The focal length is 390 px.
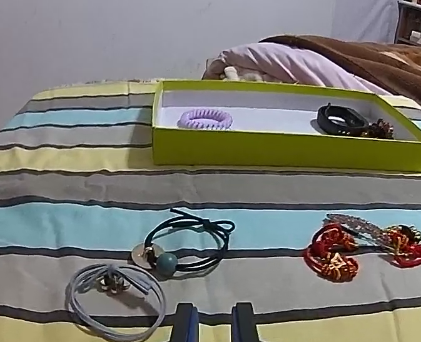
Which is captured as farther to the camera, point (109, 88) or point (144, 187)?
point (109, 88)

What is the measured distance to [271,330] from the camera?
188 mm

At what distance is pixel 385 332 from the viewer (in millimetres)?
185

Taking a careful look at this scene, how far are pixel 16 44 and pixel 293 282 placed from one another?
4.073ft

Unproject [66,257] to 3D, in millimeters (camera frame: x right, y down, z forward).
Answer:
(-92, 53, 227)

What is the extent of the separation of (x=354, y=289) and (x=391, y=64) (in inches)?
30.42

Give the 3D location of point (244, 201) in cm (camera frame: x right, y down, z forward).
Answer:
(2.6, 2.3, 29.2)

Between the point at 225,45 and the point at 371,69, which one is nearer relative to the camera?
the point at 371,69

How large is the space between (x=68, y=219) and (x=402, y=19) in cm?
269.1

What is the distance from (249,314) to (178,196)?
189 millimetres

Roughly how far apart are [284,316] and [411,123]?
304 mm

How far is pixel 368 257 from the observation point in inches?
9.56

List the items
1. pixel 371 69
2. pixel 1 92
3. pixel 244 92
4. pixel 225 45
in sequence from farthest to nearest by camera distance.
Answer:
pixel 225 45, pixel 1 92, pixel 371 69, pixel 244 92

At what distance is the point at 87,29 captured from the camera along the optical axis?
124.6 centimetres

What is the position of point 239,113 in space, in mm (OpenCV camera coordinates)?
(35, -69, 453)

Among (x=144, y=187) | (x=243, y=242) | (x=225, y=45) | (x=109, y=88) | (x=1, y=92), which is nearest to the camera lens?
(x=243, y=242)

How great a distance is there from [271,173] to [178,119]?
144 millimetres

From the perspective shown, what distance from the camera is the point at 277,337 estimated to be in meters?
0.183

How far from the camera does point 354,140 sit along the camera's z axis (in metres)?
0.334

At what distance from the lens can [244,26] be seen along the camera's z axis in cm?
161.8

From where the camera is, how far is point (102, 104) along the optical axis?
1.533ft

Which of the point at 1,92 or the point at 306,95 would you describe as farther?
the point at 1,92

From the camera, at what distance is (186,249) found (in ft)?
0.791
